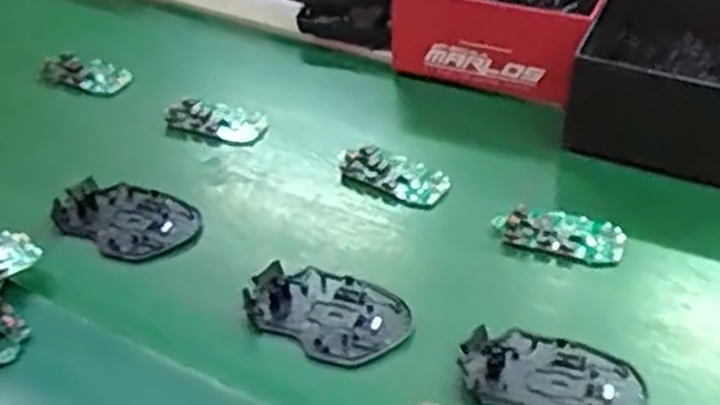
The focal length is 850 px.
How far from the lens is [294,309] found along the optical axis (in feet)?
2.009

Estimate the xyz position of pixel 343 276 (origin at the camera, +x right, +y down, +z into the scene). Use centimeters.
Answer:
(-1.2, 5.5, 63.5)

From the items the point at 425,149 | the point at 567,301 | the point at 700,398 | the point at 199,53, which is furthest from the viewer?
the point at 199,53

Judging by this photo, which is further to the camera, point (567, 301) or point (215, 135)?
point (215, 135)

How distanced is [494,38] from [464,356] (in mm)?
341

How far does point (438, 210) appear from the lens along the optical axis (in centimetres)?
69.2

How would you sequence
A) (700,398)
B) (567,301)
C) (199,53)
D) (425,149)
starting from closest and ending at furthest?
(700,398) → (567,301) → (425,149) → (199,53)

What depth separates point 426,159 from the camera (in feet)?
2.407

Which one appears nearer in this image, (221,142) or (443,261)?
(443,261)

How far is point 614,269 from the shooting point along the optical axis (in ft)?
2.069

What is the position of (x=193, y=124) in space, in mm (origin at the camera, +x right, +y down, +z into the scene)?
(-153, -72, 791)

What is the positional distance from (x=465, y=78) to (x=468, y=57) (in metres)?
0.022

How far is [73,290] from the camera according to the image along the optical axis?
648 millimetres

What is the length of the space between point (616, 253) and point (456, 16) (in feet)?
0.911

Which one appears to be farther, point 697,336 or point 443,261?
point 443,261

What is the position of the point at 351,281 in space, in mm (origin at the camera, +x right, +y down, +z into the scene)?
(-6, 58, 633)

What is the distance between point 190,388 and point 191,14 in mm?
537

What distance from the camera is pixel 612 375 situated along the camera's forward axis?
0.552 metres

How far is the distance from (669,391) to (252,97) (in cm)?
47.2

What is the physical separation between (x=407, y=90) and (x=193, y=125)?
20.4 centimetres

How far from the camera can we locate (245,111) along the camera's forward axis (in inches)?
31.25

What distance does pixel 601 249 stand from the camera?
0.640 m

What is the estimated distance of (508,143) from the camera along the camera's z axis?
741 mm
